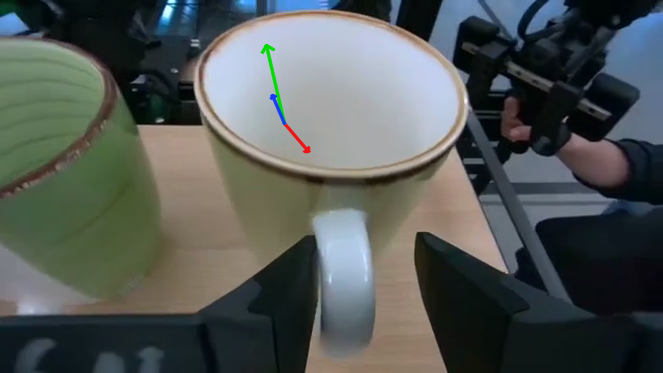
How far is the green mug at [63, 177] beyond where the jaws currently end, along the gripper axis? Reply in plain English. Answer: It's 1.0 cm.
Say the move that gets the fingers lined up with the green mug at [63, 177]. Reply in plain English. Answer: Shift it 10.2 cm left and 2.1 cm up.
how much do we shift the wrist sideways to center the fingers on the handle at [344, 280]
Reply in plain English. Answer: From here, 0.7 cm left.
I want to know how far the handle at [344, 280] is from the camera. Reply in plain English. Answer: Looks like 9.1 cm.
